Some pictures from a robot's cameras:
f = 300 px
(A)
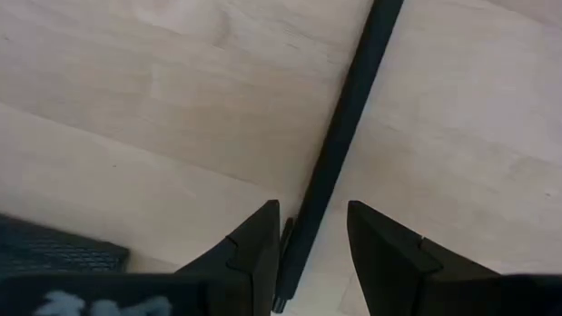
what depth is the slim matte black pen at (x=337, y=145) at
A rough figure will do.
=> 0.11 metres.
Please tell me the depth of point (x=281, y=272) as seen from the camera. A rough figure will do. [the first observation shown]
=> 0.12 metres.
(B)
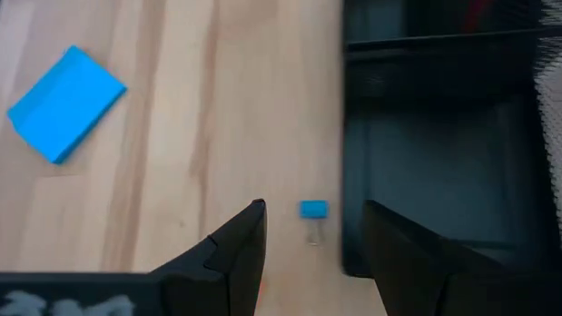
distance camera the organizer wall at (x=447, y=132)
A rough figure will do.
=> 0.17 metres.
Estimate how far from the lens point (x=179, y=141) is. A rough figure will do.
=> 0.21 metres.
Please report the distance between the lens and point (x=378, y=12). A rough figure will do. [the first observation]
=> 0.10 metres.
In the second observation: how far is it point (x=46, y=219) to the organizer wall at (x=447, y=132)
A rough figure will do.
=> 0.28 metres.
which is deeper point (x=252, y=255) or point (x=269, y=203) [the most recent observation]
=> Point (x=269, y=203).
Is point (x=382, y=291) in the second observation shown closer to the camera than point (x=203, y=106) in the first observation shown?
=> Yes.
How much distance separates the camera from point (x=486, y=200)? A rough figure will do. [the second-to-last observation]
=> 0.12 metres.
